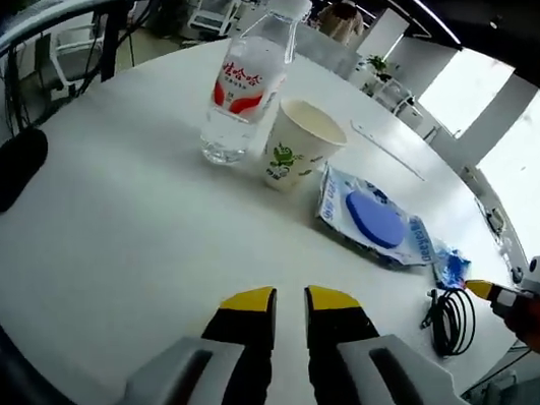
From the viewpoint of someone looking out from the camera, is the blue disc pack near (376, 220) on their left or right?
Right
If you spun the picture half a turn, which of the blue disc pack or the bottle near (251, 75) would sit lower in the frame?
The bottle
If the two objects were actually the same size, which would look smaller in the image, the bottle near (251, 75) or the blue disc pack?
The blue disc pack
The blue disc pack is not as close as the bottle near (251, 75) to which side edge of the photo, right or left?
Left
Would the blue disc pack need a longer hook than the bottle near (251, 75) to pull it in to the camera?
Yes
